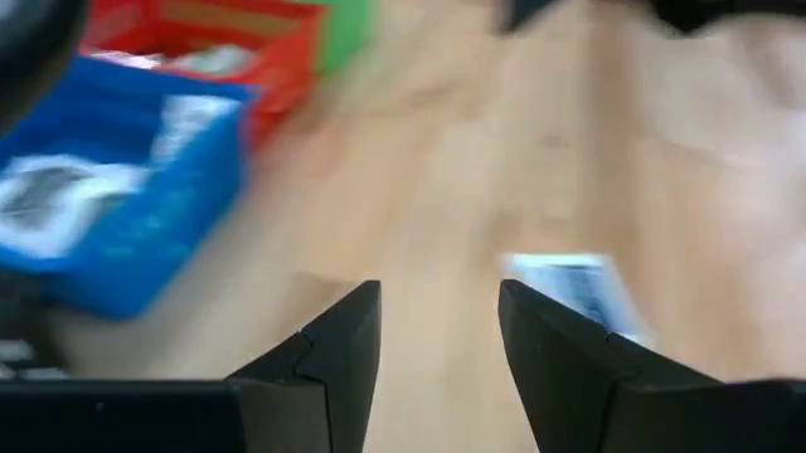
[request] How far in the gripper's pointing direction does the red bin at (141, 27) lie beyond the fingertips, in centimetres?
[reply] Roughly 22.9cm ahead of the tips.
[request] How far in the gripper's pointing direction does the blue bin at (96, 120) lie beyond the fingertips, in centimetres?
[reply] Roughly 14.1cm ahead of the tips.
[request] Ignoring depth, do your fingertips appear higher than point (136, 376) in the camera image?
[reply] Yes.
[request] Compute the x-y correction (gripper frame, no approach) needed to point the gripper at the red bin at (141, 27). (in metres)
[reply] You'd move 0.203m to the left and 0.094m up.
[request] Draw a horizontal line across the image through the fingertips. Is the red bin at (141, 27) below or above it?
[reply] The red bin at (141, 27) appears above the fingertips in the image.
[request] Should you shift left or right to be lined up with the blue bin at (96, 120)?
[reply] My answer: left.
